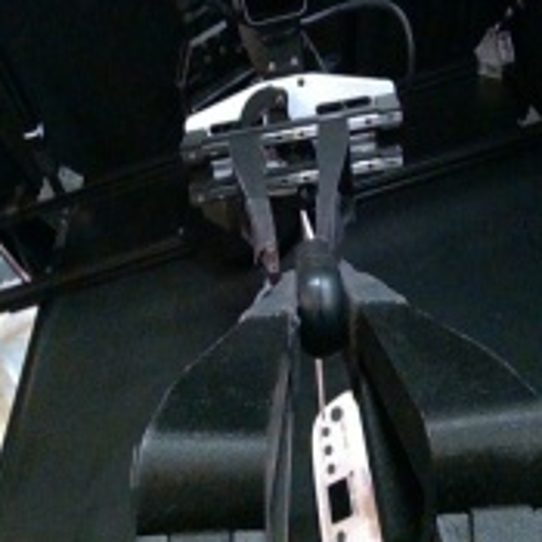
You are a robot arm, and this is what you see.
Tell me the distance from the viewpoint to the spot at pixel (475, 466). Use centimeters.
Maybe 7.1 centimeters.
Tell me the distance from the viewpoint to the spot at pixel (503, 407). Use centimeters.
Maybe 7.5 centimeters.
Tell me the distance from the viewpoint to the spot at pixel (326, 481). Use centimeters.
Maybe 45.3 centimeters.
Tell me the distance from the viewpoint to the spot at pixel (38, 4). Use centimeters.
Maybe 72.0 centimeters.
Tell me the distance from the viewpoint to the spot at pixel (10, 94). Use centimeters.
Maybe 77.8 centimeters.
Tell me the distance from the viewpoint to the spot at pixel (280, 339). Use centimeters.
Maybe 10.3 centimeters.
